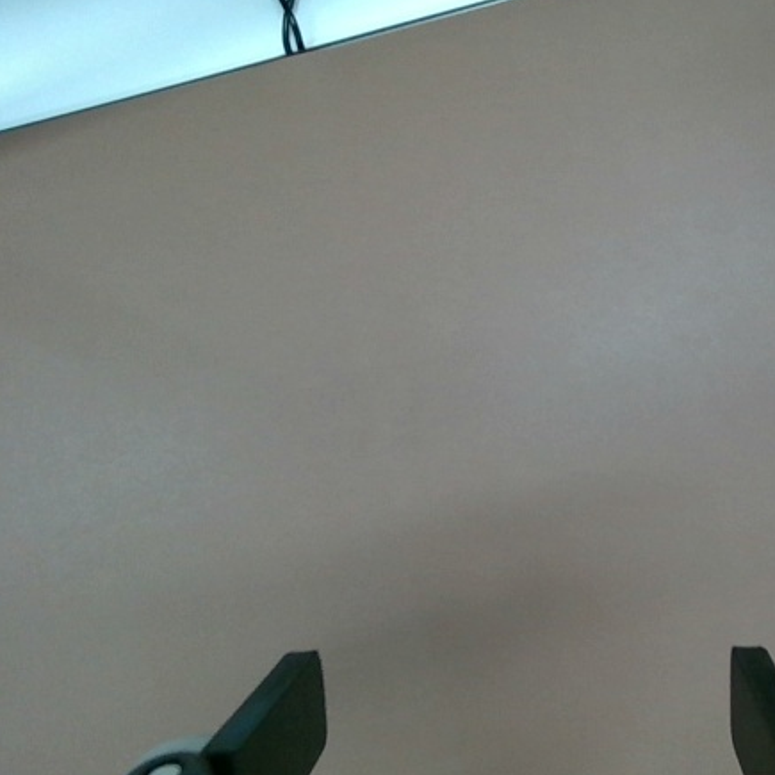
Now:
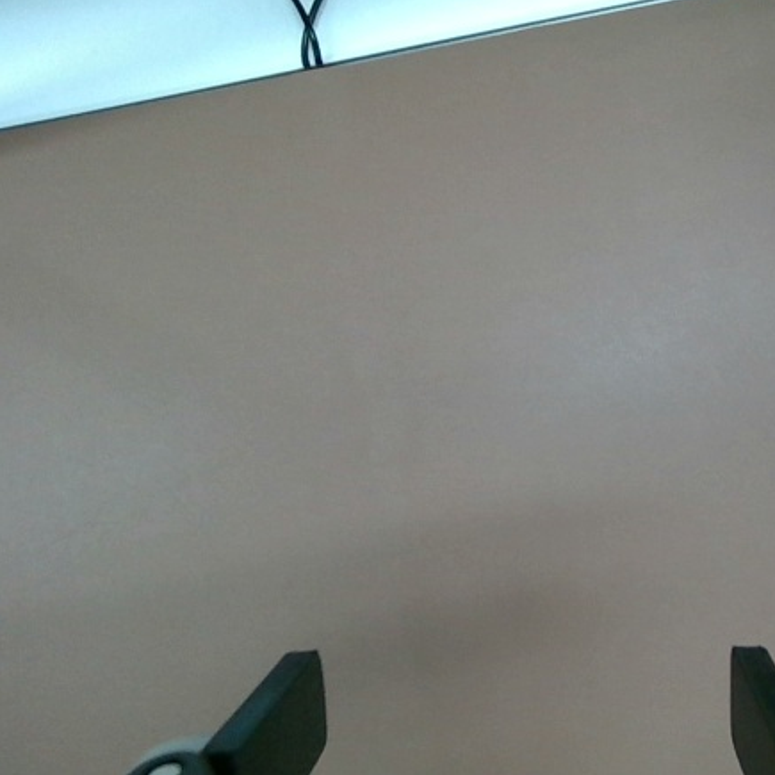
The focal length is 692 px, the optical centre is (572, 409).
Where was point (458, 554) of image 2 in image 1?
[466, 533]
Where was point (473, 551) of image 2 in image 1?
[480, 529]
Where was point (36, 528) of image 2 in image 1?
[54, 525]
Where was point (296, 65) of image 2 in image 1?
[278, 51]
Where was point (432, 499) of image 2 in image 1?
[437, 480]
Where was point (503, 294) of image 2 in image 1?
[497, 272]
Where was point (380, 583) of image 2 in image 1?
[391, 565]
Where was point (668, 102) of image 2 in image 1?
[655, 67]
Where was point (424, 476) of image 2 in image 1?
[429, 457]
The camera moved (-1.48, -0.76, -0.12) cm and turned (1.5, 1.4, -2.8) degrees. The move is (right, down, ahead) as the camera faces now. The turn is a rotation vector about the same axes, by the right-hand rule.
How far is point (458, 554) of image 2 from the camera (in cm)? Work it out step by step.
Same point in image 1: (466, 533)
Lens distortion: small
Without the rotation = (466, 533) rotated by (-1.5, -1.4, 2.8) degrees = (442, 547)
Shift in x = 442 - 458 = -16 px
Pixels from centre = 442 - 572 = -130 px
Depth = (focal length * move right - pixels from centre * move ahead) / shift = (692 * (-1.48) - (-130) * (-0.12)) / (-16) = (-1024.16 - 15.6) / (-16) = -1039.76 / (-16) = 65.0 cm
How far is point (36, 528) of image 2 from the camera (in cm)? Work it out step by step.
Same point in image 1: (54, 525)
Lens distortion: small
Without the rotation = (54, 525) rotated by (-1.5, -1.4, 2.8) degrees = (19, 520)
Shift in x = 19 - 36 = -17 px
Pixels from centre = 19 - 572 = -553 px
Depth = (focal length * move right - pixels from centre * move ahead) / shift = (692 * (-1.48) - (-553) * (-0.12)) / (-17) = (-1024.16 - 66.36) / (-17) = -1090.52 / (-17) = 64.1 cm
